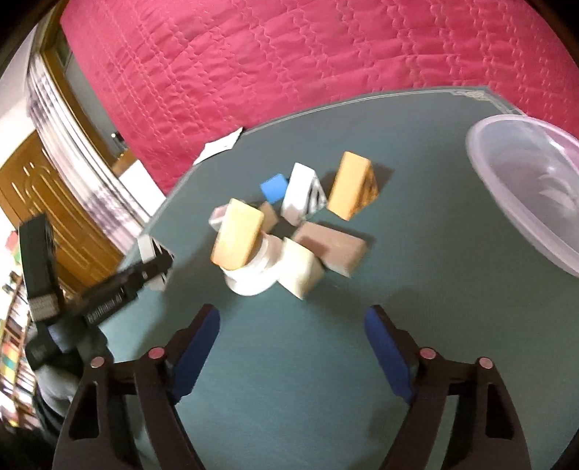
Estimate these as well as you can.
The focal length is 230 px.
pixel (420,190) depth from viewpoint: 18.1 centimetres
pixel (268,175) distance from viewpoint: 32.3 centimetres
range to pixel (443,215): 15.3 centimetres
